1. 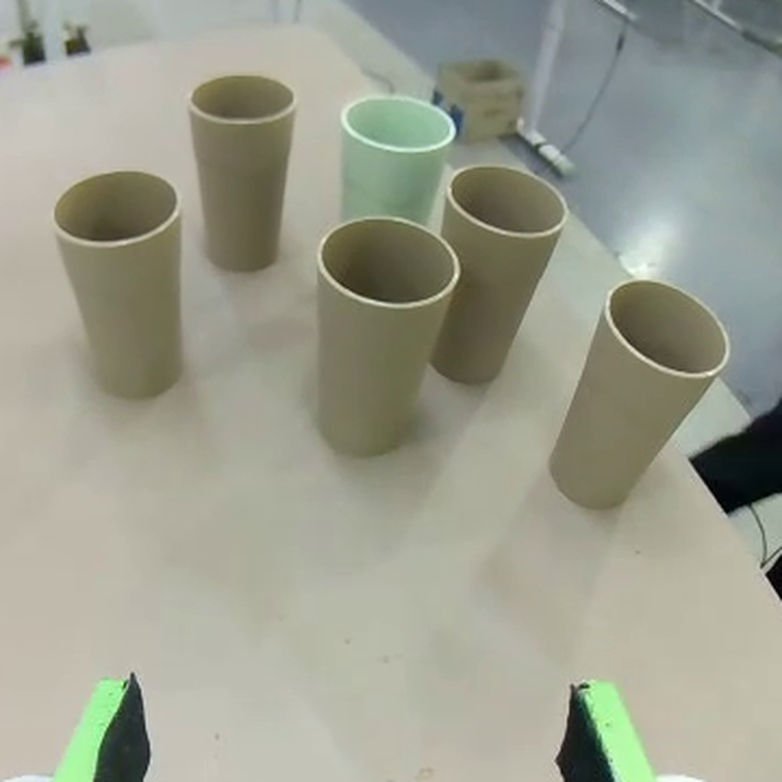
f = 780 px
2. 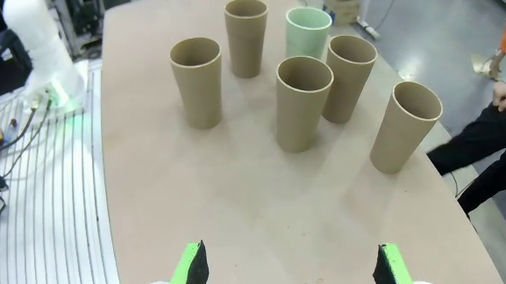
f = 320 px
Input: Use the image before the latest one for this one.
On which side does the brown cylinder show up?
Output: Right
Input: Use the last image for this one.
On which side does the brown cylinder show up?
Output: Right
